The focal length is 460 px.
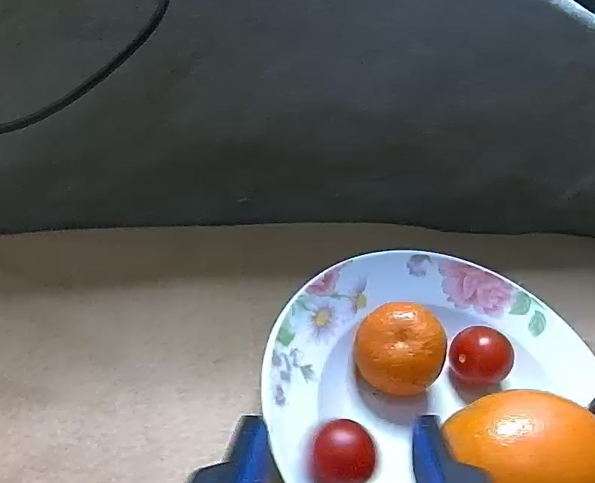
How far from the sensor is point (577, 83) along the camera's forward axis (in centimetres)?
26.0

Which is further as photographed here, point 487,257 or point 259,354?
point 487,257

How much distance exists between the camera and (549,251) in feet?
1.12

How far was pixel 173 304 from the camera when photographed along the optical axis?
0.22m

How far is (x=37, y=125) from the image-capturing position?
0.639ft

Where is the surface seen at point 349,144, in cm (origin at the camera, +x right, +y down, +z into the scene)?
(2.8, -5.5, 25.8)

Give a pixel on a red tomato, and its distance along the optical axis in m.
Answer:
(482, 353), 0.198 m

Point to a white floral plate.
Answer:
(290, 337)

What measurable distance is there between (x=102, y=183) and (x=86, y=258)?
0.04m

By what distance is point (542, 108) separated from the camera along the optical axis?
269mm

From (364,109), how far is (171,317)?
0.481 ft

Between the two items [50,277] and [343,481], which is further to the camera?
[50,277]

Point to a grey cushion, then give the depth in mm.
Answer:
(275,74), 218 mm

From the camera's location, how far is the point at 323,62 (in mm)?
220

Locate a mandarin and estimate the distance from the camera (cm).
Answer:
(401, 348), 18.4 cm

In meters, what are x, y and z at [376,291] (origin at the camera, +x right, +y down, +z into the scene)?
(0.038, 0.024, 0.222)

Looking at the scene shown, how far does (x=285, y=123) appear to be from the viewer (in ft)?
0.78

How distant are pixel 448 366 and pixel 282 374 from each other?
0.309 ft

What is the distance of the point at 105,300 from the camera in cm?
20.7

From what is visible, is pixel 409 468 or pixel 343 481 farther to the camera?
pixel 409 468

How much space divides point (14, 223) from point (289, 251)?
0.16 meters
